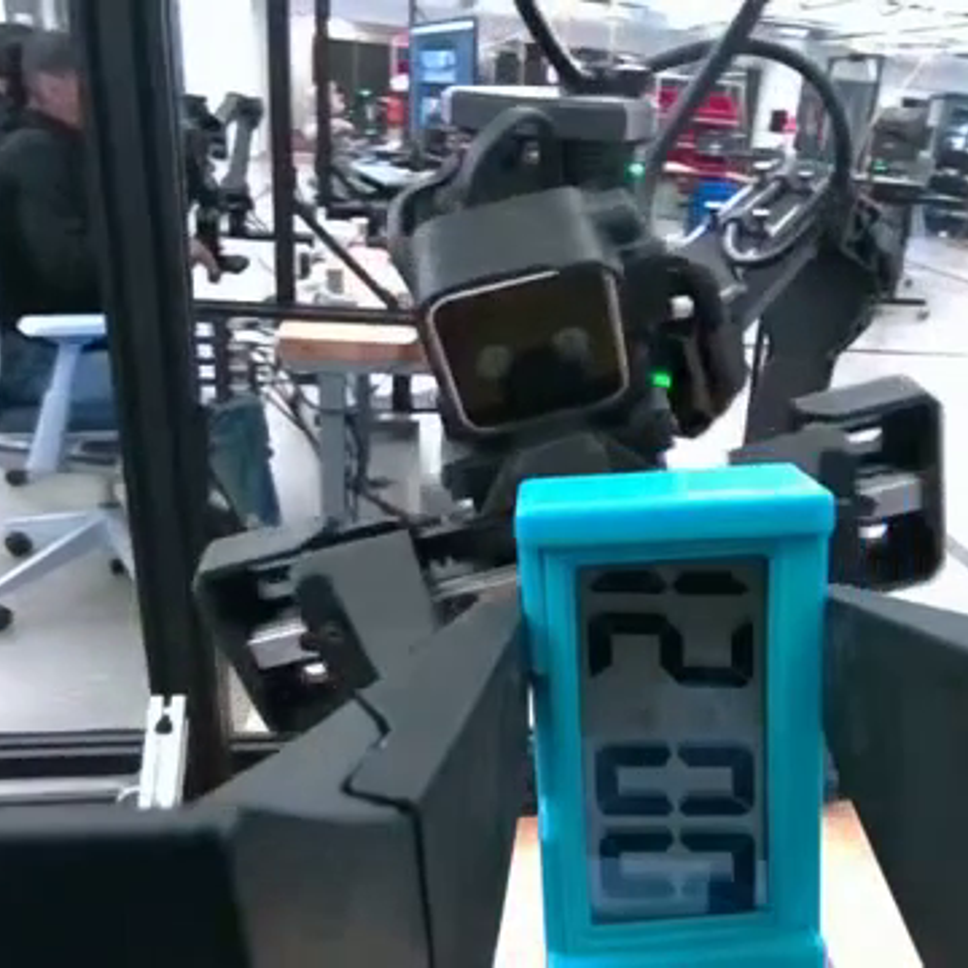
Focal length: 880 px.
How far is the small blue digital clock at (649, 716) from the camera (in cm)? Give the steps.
Actual span ≈ 3.0 cm
Endpoints: (536, 716), (821, 716)
Span in pixels = 821 - 536 = 285 px
Depth = focal length · actual span / span in pixels = 880 · 3.0 / 285 = 9.3 cm
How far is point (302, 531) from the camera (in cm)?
20.4
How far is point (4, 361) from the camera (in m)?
1.787
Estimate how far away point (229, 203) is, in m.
2.266
